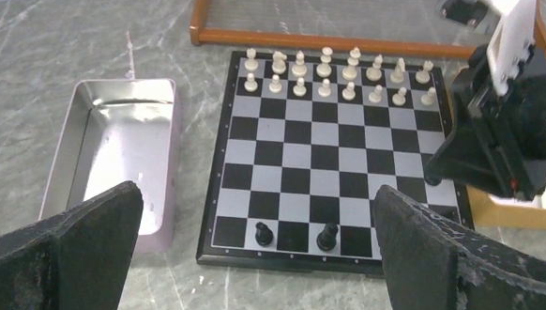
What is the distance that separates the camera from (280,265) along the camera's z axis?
395 mm

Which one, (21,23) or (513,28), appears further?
(21,23)

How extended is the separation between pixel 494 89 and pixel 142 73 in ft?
1.407

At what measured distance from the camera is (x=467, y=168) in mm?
318

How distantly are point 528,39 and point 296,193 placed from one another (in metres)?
0.253

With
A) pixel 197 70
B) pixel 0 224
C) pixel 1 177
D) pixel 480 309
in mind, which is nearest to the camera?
pixel 480 309

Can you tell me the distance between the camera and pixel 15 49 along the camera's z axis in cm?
55.2

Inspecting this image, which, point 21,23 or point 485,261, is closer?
point 485,261

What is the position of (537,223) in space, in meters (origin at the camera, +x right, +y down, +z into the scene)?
(0.277, 0.071, 0.424)

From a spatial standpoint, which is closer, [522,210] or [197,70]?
[522,210]

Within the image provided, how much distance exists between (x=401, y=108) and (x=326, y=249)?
20.8cm

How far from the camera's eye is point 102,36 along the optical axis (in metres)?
0.571

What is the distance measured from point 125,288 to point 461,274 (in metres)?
0.375

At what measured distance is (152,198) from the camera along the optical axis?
1.449 ft

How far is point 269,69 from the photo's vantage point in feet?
1.719

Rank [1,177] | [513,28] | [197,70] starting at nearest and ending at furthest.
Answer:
[513,28]
[1,177]
[197,70]

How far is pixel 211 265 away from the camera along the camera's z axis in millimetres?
406

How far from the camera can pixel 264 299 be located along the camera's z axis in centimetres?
39.3

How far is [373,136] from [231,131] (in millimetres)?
167

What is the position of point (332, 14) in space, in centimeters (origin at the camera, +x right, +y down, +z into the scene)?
(9.1, -21.3, 60.8)

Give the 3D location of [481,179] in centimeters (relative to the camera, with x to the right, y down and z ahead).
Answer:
(16.3, 1.9, 31.4)

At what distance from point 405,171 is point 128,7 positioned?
46.3 centimetres

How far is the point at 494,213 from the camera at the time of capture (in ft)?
1.364
